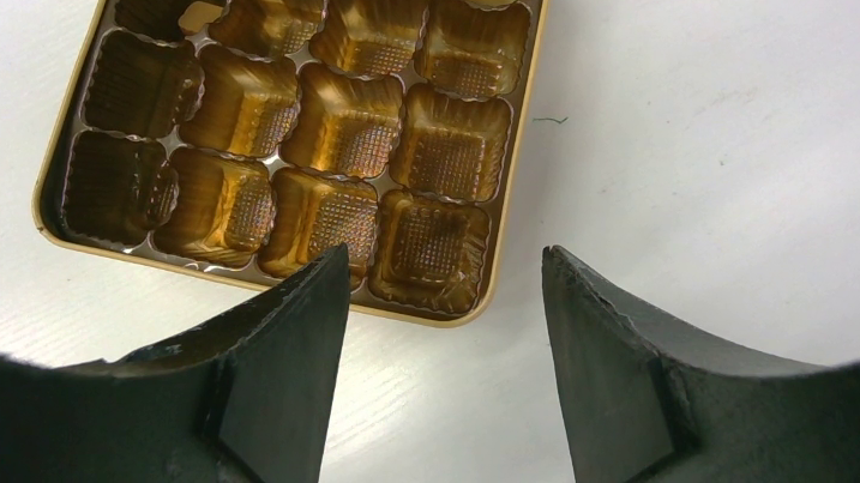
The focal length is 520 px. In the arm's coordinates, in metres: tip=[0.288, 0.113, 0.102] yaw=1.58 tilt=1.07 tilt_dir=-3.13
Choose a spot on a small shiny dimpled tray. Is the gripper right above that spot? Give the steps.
Small shiny dimpled tray: pixel (274, 92)
Spot straight below the gripper: (449, 268)
Offset right in the image ≈ -0.082 m
Offset up in the image ≈ 0.082 m
Image right, in the arm's axes = (cos(yaw), sin(yaw)) = (cos(1.58), sin(1.58)) = (-0.009, 1.000)
Image up, in the arm's axes = (-sin(yaw), cos(yaw)) = (-1.000, -0.009)
Move = offset right × image right + offset up × image up = -0.082 × (-0.009, 1.000) + 0.082 × (-1.000, -0.009) = (-0.081, -0.083) m
New position = tip + move = (0.288, 0.113) + (-0.081, -0.083) = (0.207, 0.030) m
Length of the move = √((-0.081)² + (-0.083)²) = 0.116 m
Lined up (within 0.02 m)? 0.116 ≥ 0.02, so no
